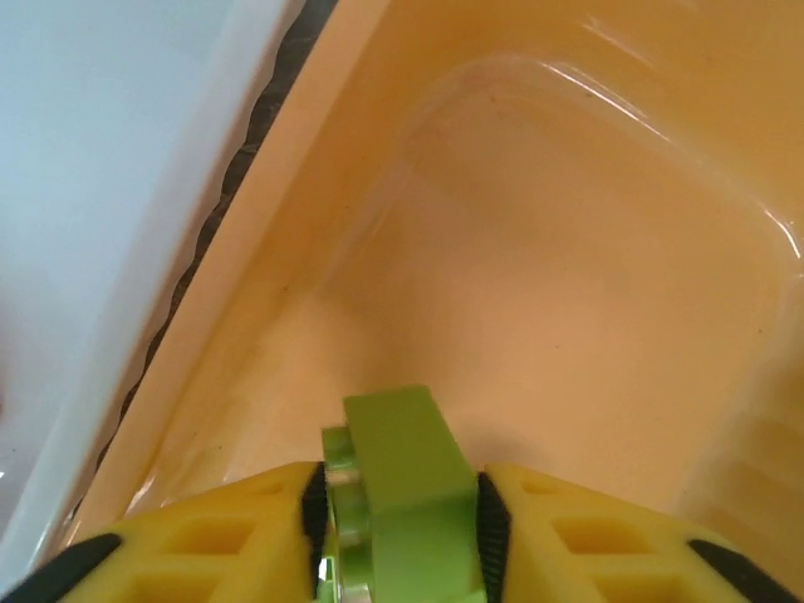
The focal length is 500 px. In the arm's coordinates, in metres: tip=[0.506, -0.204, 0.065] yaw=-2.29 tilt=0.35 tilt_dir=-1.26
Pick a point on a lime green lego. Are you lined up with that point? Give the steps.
Lime green lego: at (400, 484)
Where the gripper would land: (402, 485)
Gap right in the image: about -0.003 m
Gap up in the image: about 0.004 m
Image right, in the arm's axes = (cos(yaw), sin(yaw)) = (cos(-2.29), sin(-2.29)) = (-0.659, -0.752)
Image up, in the arm's axes = (-sin(yaw), cos(yaw)) = (0.752, -0.659)
Move = gap right * image right + gap up * image up = -0.003 * (-0.659, -0.752) + 0.004 * (0.752, -0.659) = (0.005, 0.000) m
New position = tip + move = (0.506, -0.204) + (0.005, 0.000) = (0.511, -0.204) m
Length of the move = sqrt(0.005^2 + 0.000^2) = 0.005 m
Lined up (within 0.02 m)? 0.005 < 0.02, so yes
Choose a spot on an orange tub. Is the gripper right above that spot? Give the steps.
Orange tub: at (591, 289)
Where the gripper would land: (402, 485)
Gap right in the image: about 0.062 m
Gap up in the image: about 0.030 m
Image right, in the arm's axes = (cos(yaw), sin(yaw)) = (cos(-2.29), sin(-2.29)) = (-0.659, -0.752)
Image up, in the arm's axes = (-sin(yaw), cos(yaw)) = (0.752, -0.659)
Move = gap right * image right + gap up * image up = 0.062 * (-0.659, -0.752) + 0.030 * (0.752, -0.659) = (-0.018, -0.066) m
New position = tip + move = (0.506, -0.204) + (-0.018, -0.066) = (0.488, -0.270) m
Length of the move = sqrt((-0.018)^2 + (-0.066)^2) = 0.068 m
Lined up (within 0.02 m)? 0.068 >= 0.02, so no
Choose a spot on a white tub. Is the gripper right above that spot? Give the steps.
White tub: at (101, 151)
Where the gripper would land: (402, 485)
Gap right in the image: about -0.064 m
Gap up in the image: about 0.068 m
Image right, in the arm's axes = (cos(yaw), sin(yaw)) = (cos(-2.29), sin(-2.29)) = (-0.659, -0.752)
Image up, in the arm's axes = (-sin(yaw), cos(yaw)) = (0.752, -0.659)
Move = gap right * image right + gap up * image up = -0.064 * (-0.659, -0.752) + 0.068 * (0.752, -0.659) = (0.093, 0.003) m
New position = tip + move = (0.506, -0.204) + (0.093, 0.003) = (0.599, -0.201) m
Length of the move = sqrt(0.093^2 + 0.003^2) = 0.093 m
Lined up (within 0.02 m)? 0.093 >= 0.02, so no
